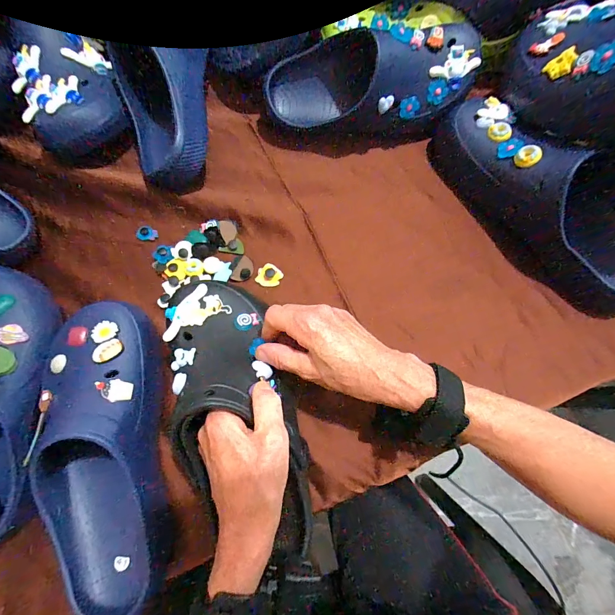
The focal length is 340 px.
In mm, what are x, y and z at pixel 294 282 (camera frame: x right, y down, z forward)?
(-16, -30, 405)

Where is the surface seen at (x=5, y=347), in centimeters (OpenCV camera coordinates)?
(-29.3, 3.9, 32.7)

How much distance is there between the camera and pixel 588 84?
32.1 cm

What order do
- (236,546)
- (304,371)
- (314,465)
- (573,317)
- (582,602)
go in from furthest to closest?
(582,602), (573,317), (314,465), (304,371), (236,546)

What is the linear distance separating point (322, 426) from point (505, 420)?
0.543 ft

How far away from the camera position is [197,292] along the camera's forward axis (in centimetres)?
34.1

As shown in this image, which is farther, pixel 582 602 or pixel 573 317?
pixel 582 602

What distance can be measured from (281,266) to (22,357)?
0.915ft

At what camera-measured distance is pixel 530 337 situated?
383mm

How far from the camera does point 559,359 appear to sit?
0.38 meters

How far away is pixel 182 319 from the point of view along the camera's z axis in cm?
33.0

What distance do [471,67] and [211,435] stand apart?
48.5 cm

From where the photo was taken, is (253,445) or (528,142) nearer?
(253,445)

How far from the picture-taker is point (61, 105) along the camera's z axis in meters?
0.39

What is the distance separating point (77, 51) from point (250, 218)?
29.6 cm

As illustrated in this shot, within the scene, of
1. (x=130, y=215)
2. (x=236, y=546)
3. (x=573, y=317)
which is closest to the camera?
(x=236, y=546)

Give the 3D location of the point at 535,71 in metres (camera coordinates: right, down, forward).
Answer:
(0.245, -0.254, 0.362)

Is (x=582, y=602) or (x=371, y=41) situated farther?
(x=582, y=602)

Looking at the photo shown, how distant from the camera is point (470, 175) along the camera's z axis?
1.356 feet

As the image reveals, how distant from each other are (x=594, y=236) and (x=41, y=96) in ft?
2.06

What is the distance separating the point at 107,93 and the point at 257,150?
190 mm

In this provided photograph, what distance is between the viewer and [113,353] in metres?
0.32

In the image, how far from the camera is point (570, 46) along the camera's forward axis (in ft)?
1.12
